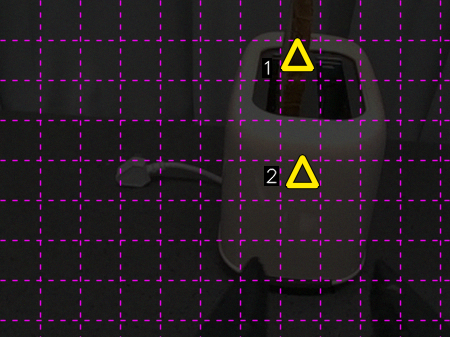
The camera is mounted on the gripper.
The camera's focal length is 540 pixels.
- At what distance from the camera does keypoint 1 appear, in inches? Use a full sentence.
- The depth of keypoint 1 is 15.4 in.
